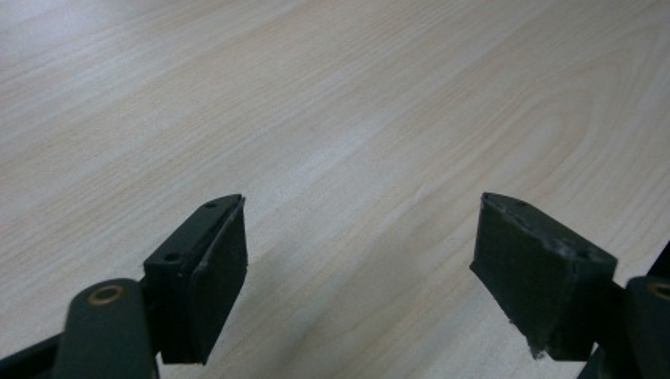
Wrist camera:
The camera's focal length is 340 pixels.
Q1. What's the camera's distance to point 357,218?
A1. around 129 millimetres

Q2. Give the depth of point 389,354 relative to the camera.
A2. around 111 millimetres

Q3. Between point 367,338 and point 571,149, which is nearer the lens?
A3. point 367,338

